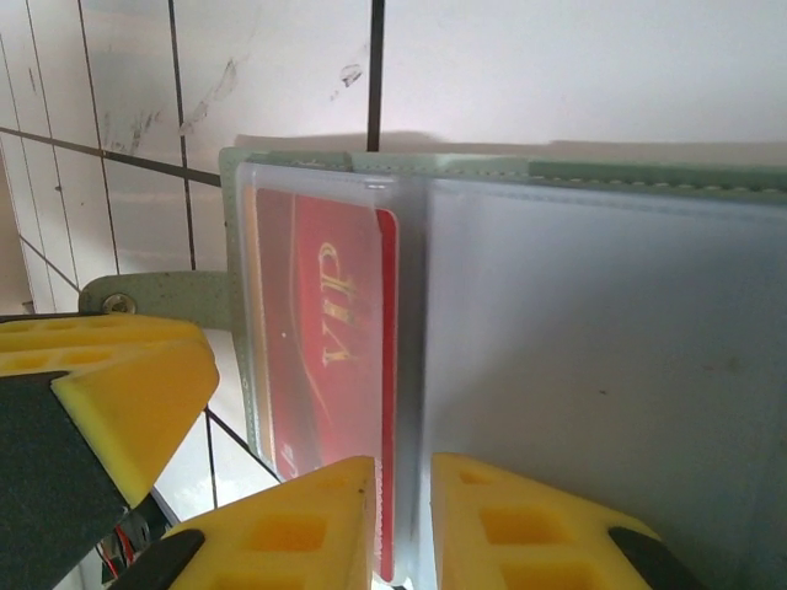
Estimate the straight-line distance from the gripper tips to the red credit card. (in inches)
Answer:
Distance is 1.9 inches.
